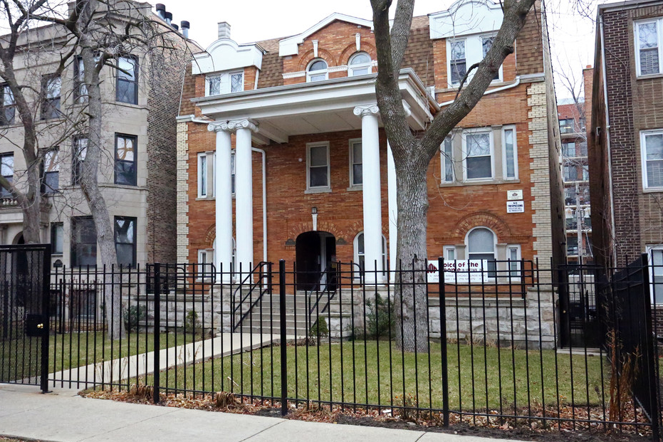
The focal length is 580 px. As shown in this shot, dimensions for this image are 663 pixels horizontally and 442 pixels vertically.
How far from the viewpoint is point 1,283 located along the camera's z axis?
930cm

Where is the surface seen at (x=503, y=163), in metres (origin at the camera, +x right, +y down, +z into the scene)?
(5.15, -1.73, 17.22)

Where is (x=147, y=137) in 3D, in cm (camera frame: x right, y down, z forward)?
(-692, -316, 2201)

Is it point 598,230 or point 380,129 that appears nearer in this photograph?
point 380,129

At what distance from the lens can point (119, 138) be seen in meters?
21.7

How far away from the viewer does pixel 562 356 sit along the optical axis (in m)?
11.7

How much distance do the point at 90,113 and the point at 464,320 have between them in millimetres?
11451

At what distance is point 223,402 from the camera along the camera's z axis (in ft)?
24.6

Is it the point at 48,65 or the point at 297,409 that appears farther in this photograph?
the point at 48,65

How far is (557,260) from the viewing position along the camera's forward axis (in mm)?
19431

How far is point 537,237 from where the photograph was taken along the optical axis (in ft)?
54.1

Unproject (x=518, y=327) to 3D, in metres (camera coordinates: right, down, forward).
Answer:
(4.29, 2.44, 13.20)

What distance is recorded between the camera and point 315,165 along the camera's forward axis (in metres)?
19.6

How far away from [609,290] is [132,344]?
32.6ft

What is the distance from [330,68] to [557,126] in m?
13.5

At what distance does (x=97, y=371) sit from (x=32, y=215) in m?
9.52

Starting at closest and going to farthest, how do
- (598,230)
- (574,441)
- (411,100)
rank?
(574,441) < (411,100) < (598,230)

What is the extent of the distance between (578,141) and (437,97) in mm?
23636

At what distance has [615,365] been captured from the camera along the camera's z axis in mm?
6208

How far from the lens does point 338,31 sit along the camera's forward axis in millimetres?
19702

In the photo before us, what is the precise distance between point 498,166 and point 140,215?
12911mm

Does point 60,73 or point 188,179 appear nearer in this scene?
point 60,73

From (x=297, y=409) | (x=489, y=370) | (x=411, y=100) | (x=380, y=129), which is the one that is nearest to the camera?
(x=297, y=409)
